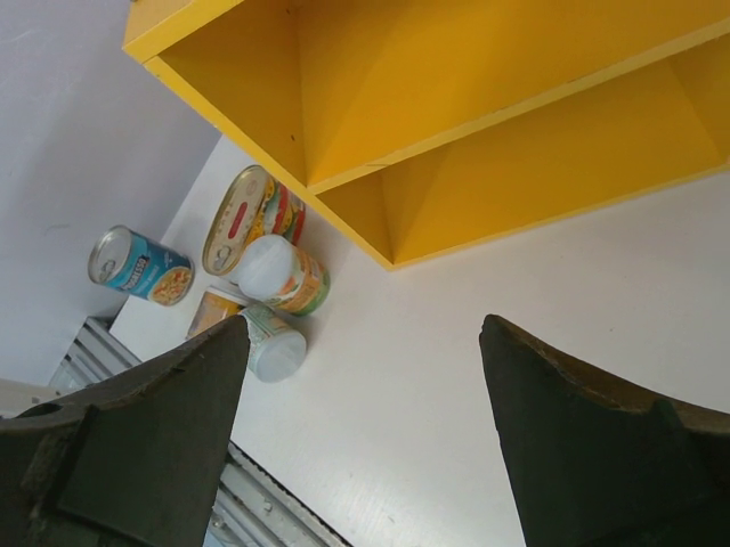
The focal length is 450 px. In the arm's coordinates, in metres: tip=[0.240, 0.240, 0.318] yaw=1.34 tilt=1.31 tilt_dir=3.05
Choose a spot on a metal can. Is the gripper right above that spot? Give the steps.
Metal can: pixel (257, 207)
Going straight down, the gripper lands at: (515, 404)
Gap right in the picture ~ -0.262 m
Gap up in the picture ~ 0.233 m
Picture right, in the arm's axes = (cos(yaw), sin(yaw)) = (cos(1.34), sin(1.34)) = (0.229, 0.973)
Picture up, in the arm's axes = (-sin(yaw), cos(yaw)) = (-0.973, 0.229)
Move = gap right * picture right + gap up * picture up = -0.262 * (0.229, 0.973) + 0.233 * (-0.973, 0.229) = (-0.287, -0.202) m
Target = tip + move = (0.240, 0.240) + (-0.287, -0.202) = (-0.047, 0.038) m
Length of the move = sqrt((-0.287)**2 + (-0.202)**2) = 0.351 m
Lined up (within 0.02 m)? 0.351 >= 0.02, so no
